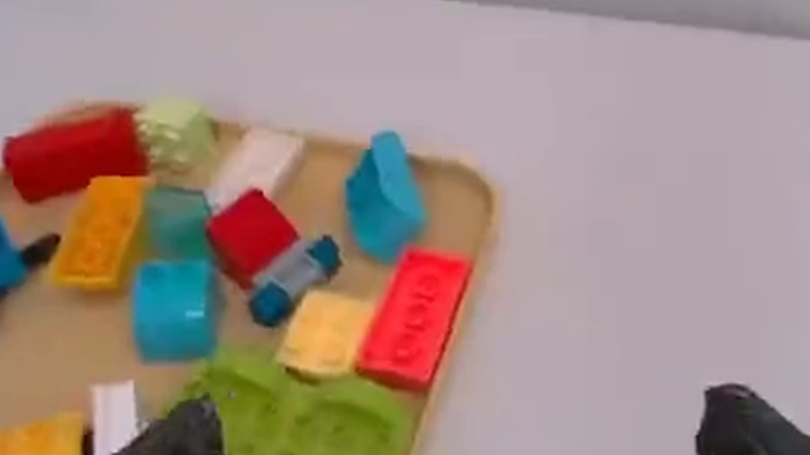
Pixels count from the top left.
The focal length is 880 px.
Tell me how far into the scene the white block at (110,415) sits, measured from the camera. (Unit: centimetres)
About 31.8 centimetres from the camera.
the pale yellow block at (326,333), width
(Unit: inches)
Best guess: 1.3 inches.
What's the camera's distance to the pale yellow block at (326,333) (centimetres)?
Somewhere near 36.6 centimetres.
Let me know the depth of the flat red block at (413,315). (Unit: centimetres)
38.0 centimetres, roughly.
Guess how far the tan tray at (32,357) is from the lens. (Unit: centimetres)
That's 38.6 centimetres.
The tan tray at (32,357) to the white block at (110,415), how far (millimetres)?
Roughly 92 millimetres.
